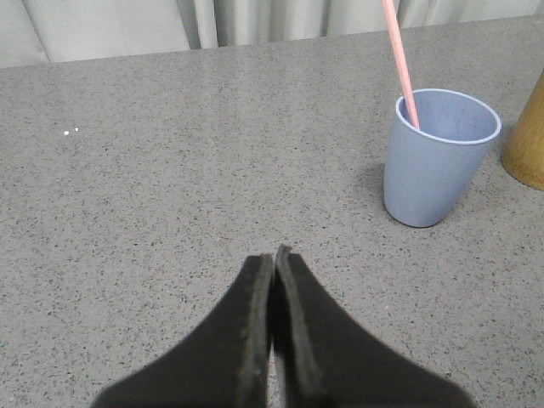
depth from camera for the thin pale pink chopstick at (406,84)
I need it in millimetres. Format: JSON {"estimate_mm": 334}
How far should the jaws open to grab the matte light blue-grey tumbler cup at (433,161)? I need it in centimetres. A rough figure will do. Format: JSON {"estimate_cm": 7}
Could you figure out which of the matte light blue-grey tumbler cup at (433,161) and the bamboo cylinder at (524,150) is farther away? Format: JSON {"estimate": "bamboo cylinder"}
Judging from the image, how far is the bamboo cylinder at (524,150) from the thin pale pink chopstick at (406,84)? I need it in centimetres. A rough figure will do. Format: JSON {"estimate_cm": 17}
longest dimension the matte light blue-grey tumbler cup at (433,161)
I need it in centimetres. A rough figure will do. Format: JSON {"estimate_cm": 12}
